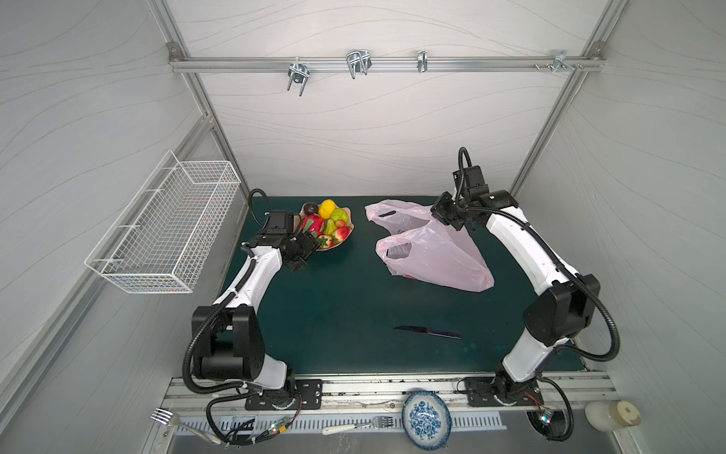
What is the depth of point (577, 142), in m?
0.905
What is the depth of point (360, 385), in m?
0.775
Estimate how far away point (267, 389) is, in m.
0.631
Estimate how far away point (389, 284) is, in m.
0.965
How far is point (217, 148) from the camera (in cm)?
103.8
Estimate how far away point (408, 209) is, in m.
0.916
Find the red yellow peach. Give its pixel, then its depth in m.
(343, 232), 1.030 m
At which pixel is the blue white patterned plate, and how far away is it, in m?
(426, 420), 0.708 m
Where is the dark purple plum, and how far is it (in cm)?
(310, 208), 109.1 cm
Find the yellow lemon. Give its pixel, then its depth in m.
(327, 207), 1.096 m
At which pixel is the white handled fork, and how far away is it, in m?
(378, 421), 0.714 m
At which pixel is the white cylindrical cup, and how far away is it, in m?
(606, 416), 0.666 m
